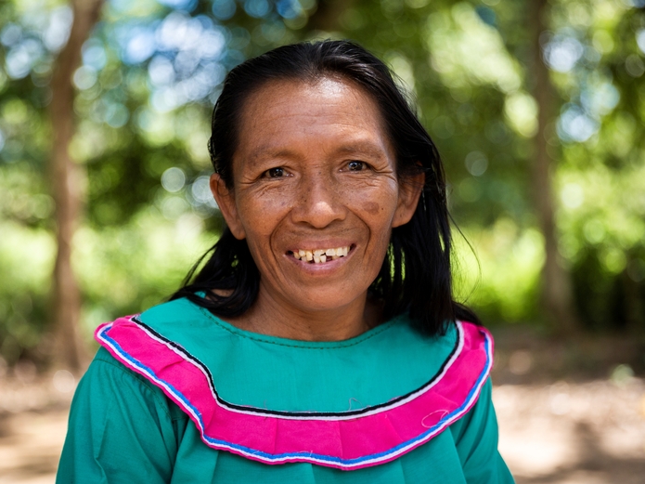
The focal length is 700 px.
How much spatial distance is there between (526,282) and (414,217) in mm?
10995

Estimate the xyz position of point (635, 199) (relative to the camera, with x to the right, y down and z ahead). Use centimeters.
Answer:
(409, -56, 921)

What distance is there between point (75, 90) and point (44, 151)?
303cm

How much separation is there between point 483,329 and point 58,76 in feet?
22.5

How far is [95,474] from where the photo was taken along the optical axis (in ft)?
4.36

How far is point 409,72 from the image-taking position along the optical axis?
1040cm

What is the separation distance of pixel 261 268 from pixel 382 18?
8160 millimetres

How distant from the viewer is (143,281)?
11.7 metres

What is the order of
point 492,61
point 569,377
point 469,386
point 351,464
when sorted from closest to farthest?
point 351,464, point 469,386, point 569,377, point 492,61

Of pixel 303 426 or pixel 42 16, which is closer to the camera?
pixel 303 426

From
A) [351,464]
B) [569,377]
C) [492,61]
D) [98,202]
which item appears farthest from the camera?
[492,61]

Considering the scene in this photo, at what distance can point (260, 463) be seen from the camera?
1467 mm

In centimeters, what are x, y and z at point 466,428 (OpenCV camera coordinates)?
(36, 47, 178)

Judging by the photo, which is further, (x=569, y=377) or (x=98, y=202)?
(x=98, y=202)

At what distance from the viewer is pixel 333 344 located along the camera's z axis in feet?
5.71

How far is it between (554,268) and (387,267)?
735 centimetres

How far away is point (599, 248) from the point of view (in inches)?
408

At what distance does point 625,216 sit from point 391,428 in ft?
29.5

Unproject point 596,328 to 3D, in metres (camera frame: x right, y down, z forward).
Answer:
(3.89, 1.23, 9.99)

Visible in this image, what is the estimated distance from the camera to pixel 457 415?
1689 millimetres

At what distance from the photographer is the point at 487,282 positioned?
12.7 m

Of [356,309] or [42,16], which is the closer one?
[356,309]

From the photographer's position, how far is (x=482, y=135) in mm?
10758
